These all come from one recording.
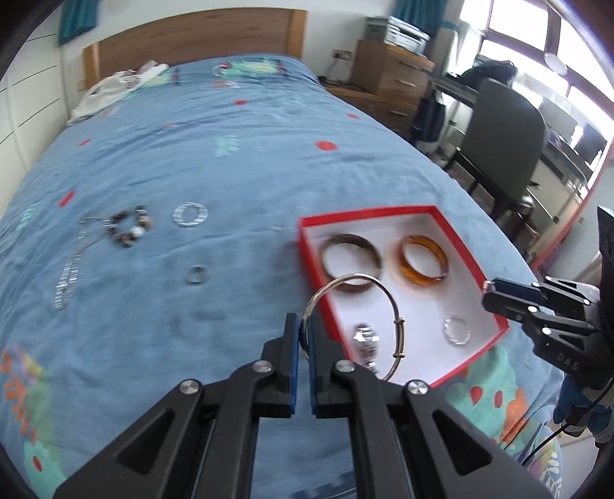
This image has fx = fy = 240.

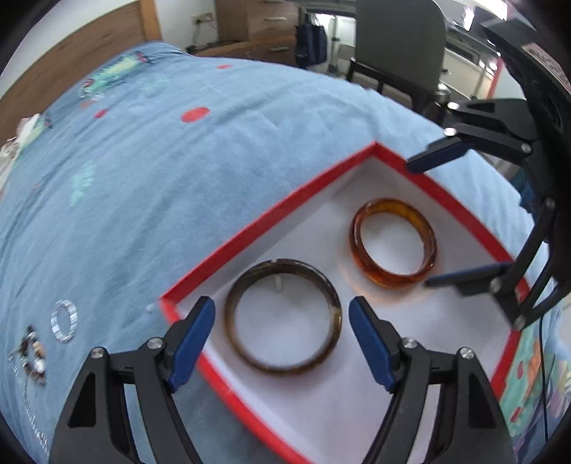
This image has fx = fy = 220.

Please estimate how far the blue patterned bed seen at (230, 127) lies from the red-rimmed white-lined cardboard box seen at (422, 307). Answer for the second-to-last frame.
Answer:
52.1cm.
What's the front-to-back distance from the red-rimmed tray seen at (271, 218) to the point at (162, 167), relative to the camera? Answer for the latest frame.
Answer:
7.3cm.
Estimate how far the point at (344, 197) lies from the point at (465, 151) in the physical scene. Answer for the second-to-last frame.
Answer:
97.8cm.
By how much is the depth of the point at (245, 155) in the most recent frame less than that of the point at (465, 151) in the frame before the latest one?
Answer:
64.3cm.
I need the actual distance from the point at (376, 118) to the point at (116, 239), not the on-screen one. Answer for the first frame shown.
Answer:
176.5cm.
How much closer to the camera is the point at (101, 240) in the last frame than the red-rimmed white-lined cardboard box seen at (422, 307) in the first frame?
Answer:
8.2cm.
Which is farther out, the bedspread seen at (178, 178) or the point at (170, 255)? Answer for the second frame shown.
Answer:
The bedspread seen at (178, 178).
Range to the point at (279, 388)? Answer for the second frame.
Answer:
11.3cm.
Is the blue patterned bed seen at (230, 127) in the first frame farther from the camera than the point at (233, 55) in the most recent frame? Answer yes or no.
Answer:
No.
